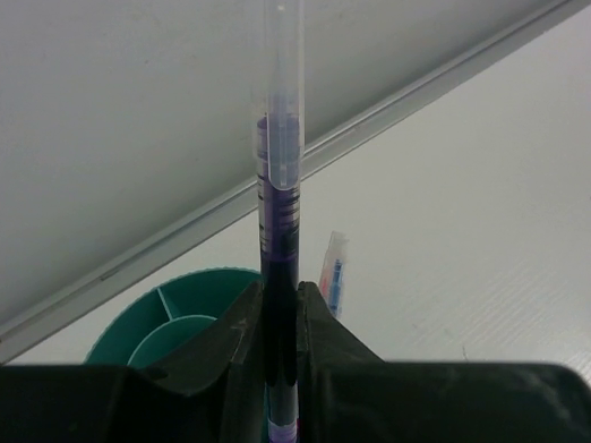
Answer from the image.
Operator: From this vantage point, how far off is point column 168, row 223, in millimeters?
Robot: 467
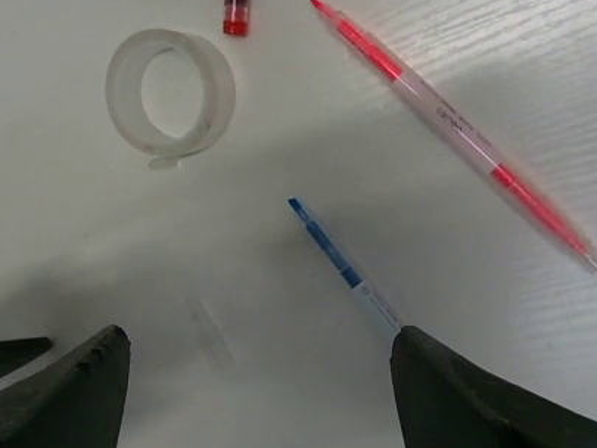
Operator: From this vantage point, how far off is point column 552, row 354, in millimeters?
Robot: 226
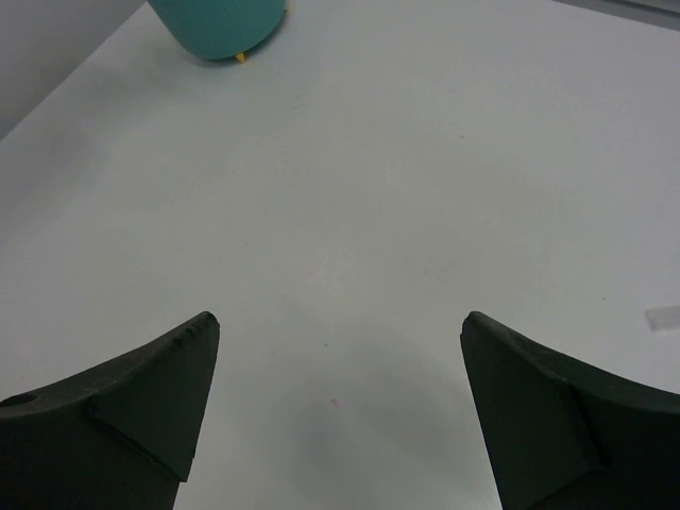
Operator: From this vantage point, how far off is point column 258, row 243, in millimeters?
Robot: 385
